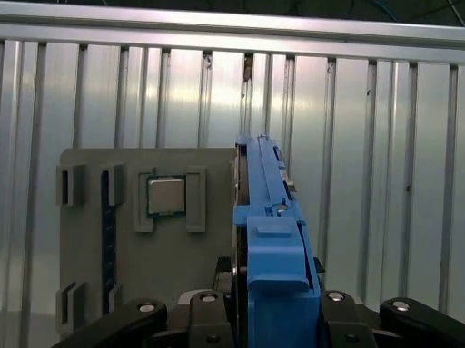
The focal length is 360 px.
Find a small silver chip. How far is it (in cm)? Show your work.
Position in the image: (166, 198)
Edge pixels: (166, 178), (166, 214)
Apparent span = 214 - 178 = 36 px
True span ≈ 3.2 cm
Distance = focal length · true span / apparent span = 360 · 3.2 / 36 = 32.0 cm
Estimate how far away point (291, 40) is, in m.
0.348
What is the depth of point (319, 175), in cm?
34.6
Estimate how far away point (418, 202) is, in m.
0.346
